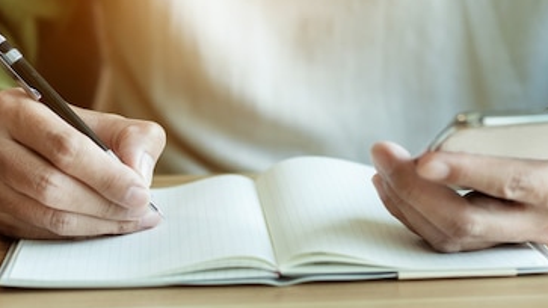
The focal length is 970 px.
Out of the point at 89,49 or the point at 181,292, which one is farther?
the point at 89,49

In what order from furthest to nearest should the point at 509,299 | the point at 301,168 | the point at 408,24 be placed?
the point at 408,24, the point at 301,168, the point at 509,299

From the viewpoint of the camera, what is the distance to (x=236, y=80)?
1.02 m

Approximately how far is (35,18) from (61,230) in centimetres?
50

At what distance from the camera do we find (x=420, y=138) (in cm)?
104

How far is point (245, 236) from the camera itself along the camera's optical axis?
24.7 inches

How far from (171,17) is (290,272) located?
1.67 ft

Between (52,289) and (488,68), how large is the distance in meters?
0.61

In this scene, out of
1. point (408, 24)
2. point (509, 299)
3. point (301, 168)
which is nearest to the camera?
point (509, 299)

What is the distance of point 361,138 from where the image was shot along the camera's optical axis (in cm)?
104

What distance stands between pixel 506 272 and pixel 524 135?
90 millimetres

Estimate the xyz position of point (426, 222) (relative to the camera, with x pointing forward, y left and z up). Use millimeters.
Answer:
(608, -94, -42)

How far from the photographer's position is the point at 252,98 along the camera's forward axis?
102 centimetres

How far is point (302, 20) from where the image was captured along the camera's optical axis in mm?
1022

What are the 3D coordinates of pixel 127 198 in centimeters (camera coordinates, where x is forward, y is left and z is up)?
(61, 9, -3)

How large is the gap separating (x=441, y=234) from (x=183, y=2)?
1.64 ft

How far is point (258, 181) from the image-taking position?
0.80 metres

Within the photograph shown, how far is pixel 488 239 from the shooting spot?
0.61 m

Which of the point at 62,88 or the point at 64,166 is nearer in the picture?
the point at 64,166

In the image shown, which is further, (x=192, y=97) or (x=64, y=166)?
(x=192, y=97)

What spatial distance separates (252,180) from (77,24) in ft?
1.40

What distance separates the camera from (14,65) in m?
0.65

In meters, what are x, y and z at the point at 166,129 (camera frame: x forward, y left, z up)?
(1.06, 0.12, 0.03)
